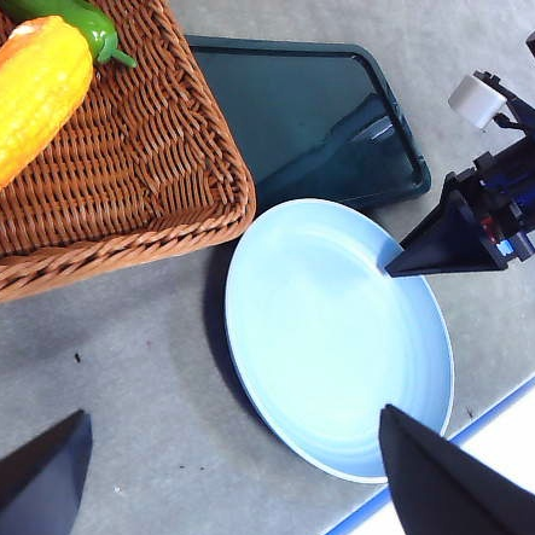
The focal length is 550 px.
1. Can you tell whether the green pepper is farther from the camera or closer to it than the flat black tray near (314, 115)?
(A) closer (B) farther
A
2. Which side is the flat black tray near (314, 115) on compared to the corn in the image, right or left?
(A) right (B) left
A
3. What is the camera-frame offset (left/right, up/down, forward/back) of the green pepper near (75, 19) relative to the corn near (3, 115)?
(A) right by 1.8 centimetres; up by 7.3 centimetres; forward by 5.6 centimetres (B) right by 1.8 centimetres; down by 7.3 centimetres; forward by 5.6 centimetres
A
